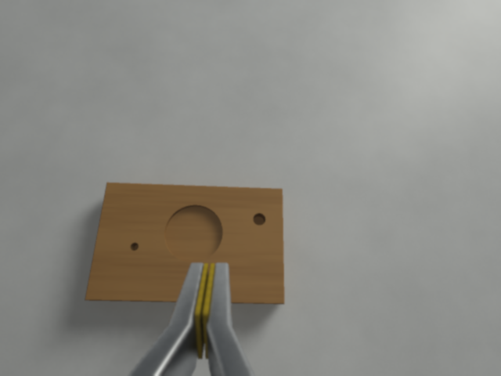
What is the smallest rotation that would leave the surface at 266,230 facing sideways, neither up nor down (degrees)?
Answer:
~90°
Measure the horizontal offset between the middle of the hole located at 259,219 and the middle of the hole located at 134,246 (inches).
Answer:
~3 inches
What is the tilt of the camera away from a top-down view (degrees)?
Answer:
~20°
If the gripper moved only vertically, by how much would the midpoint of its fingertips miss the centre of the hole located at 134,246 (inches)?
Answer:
~2 inches
